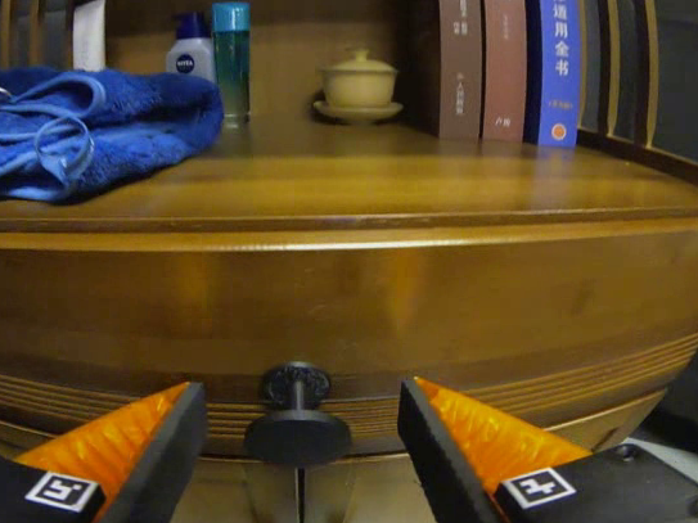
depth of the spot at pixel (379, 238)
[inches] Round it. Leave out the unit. 5
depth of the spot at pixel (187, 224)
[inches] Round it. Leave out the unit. 5
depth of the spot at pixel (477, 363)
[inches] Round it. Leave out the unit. 6
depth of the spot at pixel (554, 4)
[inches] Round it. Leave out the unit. 10
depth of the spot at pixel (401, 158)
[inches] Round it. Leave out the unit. 9
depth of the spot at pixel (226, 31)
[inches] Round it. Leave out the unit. 12
